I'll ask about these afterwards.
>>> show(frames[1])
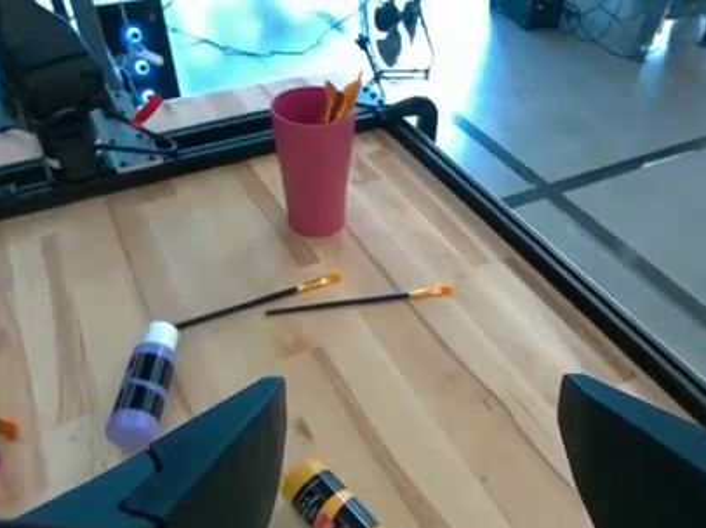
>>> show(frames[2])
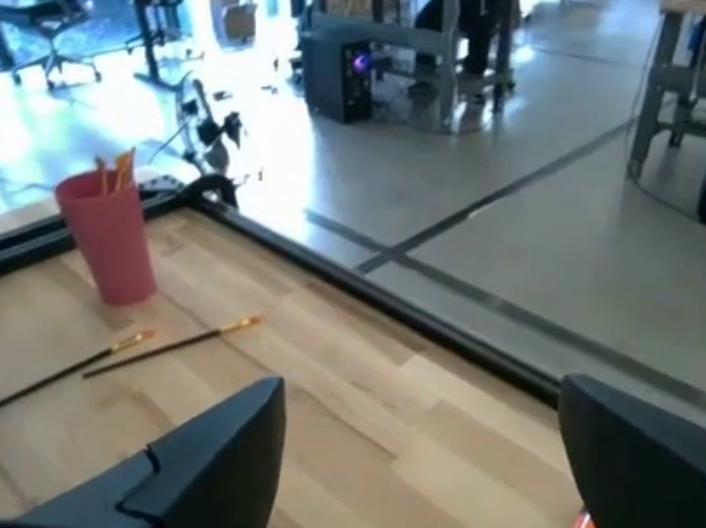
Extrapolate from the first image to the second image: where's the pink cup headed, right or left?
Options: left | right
left
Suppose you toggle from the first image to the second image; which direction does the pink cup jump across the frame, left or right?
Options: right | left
left
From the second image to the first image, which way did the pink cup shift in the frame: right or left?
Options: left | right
right
